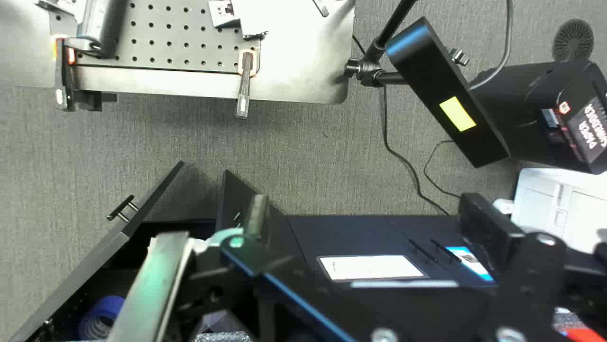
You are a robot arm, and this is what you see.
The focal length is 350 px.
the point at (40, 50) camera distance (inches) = 19.7
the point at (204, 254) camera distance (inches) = 4.3
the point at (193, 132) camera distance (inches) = 53.5
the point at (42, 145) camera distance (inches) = 50.7
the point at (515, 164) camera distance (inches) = 64.1
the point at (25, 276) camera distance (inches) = 54.5
